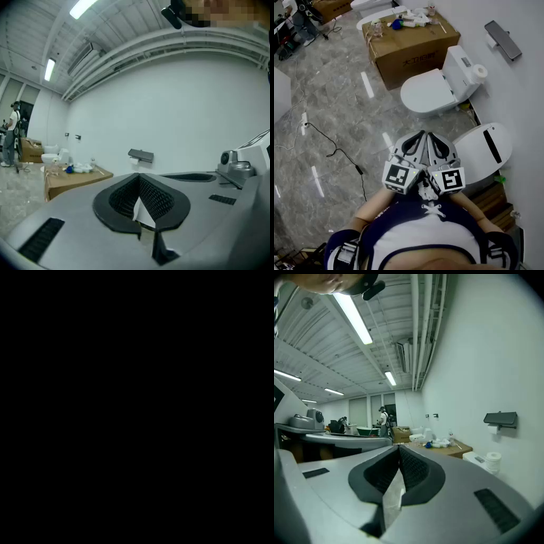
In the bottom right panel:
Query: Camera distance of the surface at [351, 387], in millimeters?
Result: 3536mm.
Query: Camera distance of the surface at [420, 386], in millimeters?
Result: 4290mm.
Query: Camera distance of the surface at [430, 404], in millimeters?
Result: 2919mm.
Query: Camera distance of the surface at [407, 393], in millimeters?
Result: 4672mm.
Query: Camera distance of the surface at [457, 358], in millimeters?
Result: 898mm.
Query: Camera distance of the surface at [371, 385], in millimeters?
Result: 3752mm.
